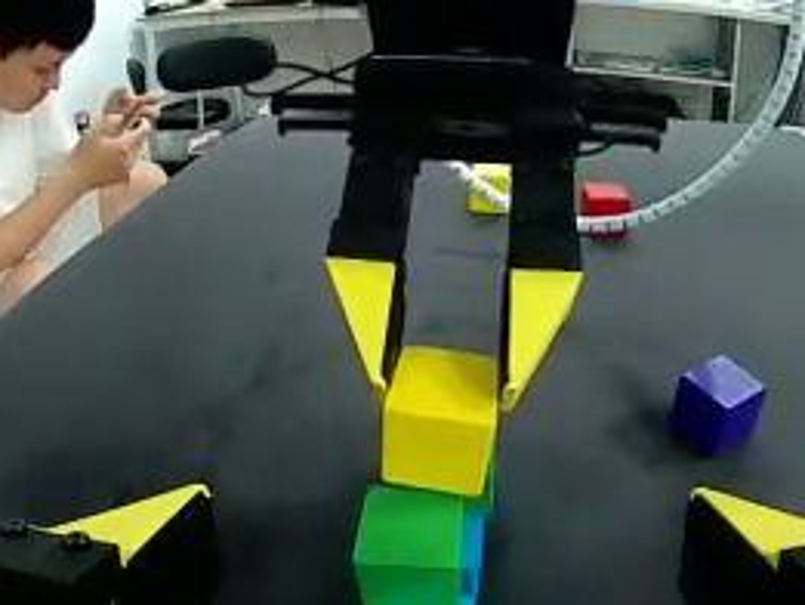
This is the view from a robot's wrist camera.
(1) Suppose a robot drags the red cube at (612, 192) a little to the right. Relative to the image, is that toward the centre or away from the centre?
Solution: away from the centre
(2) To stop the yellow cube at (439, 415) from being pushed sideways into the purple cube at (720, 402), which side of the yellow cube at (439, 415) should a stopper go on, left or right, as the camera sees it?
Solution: right
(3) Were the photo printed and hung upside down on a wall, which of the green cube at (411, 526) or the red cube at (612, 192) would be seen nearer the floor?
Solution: the red cube
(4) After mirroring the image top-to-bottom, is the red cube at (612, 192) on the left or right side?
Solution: right
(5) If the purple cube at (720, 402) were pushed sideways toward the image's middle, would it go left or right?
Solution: left
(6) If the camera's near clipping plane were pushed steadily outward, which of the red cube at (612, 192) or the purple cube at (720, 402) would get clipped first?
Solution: the purple cube
